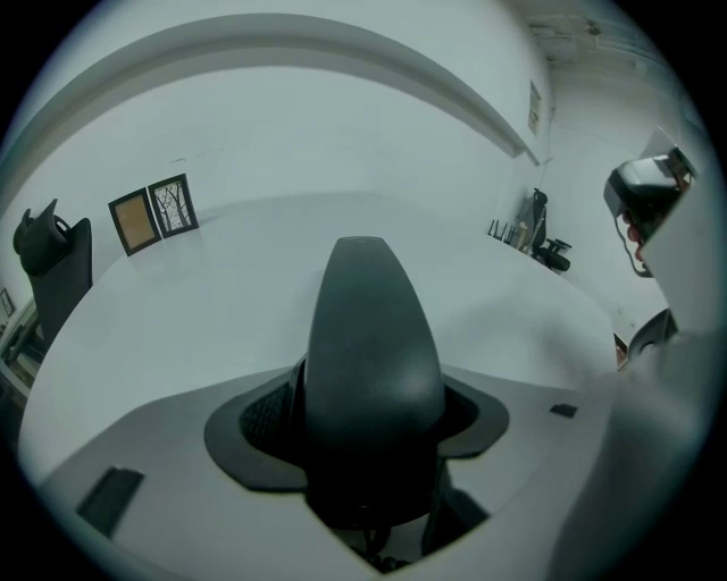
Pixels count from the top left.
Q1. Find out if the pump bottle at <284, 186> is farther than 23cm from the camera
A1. not in view

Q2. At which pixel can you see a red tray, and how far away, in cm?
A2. not found

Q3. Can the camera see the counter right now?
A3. yes

